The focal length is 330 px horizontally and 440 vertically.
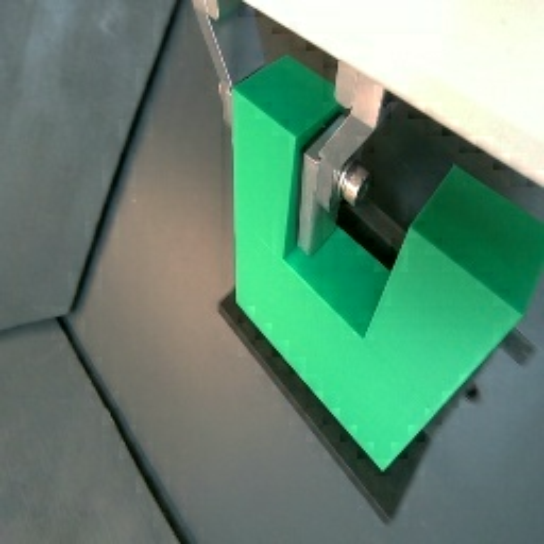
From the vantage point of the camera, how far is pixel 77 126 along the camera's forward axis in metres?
0.260

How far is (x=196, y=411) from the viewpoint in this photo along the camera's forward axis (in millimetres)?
251

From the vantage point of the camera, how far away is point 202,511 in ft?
0.821

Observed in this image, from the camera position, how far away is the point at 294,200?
0.123 m

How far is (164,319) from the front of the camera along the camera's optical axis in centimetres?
26.4

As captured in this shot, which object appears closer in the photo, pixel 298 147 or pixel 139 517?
pixel 298 147

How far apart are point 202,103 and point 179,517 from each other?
24.1cm

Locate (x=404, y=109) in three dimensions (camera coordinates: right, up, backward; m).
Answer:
(0.076, 0.066, -0.179)

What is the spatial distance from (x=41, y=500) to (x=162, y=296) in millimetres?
153

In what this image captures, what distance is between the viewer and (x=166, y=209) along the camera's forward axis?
26.0 cm

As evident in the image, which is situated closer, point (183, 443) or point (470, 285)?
point (470, 285)

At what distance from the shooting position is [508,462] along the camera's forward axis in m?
0.161

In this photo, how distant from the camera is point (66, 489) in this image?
26.3 cm

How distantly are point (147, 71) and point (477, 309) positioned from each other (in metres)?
0.256

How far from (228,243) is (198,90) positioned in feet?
0.291

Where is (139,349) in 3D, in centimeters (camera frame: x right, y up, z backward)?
(-10.7, -4.9, -27.8)

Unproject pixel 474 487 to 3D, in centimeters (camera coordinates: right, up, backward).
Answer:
(10.7, -8.3, -16.7)

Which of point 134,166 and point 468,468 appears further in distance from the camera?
point 134,166

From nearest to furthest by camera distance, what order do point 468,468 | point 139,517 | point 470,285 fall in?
point 470,285 < point 468,468 < point 139,517

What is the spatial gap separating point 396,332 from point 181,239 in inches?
7.20

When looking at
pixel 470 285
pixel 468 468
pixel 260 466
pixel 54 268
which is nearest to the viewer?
pixel 470 285

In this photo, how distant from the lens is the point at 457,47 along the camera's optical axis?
0.060m

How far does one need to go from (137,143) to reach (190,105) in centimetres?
5.8
